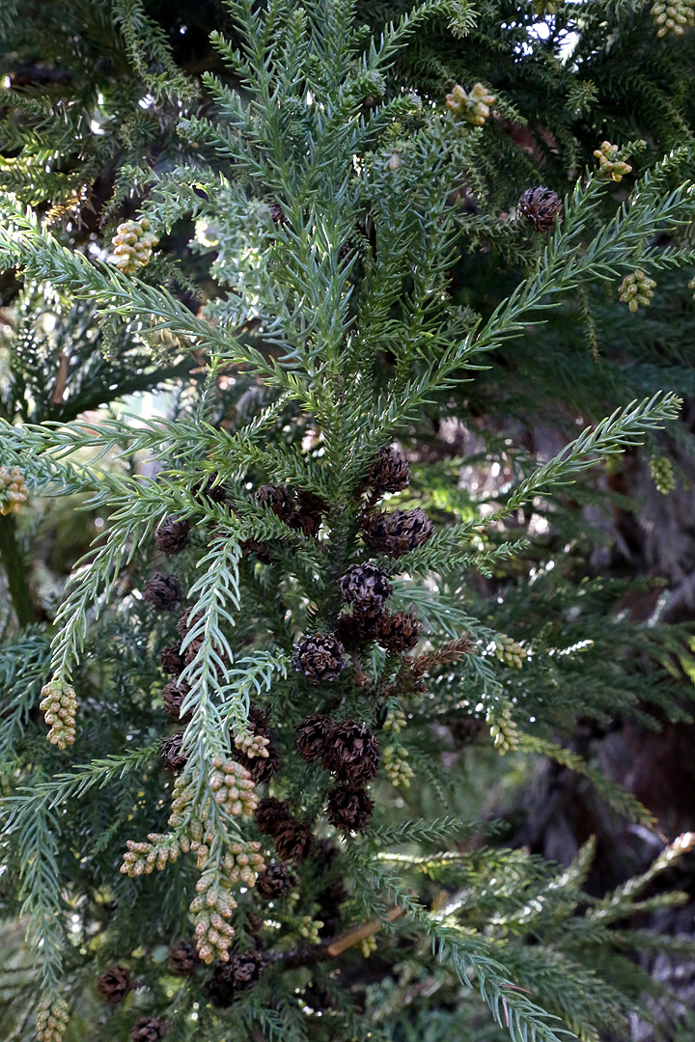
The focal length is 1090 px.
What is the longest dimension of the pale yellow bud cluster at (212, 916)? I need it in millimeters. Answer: 28mm
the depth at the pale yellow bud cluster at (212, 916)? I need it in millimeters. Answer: 331mm
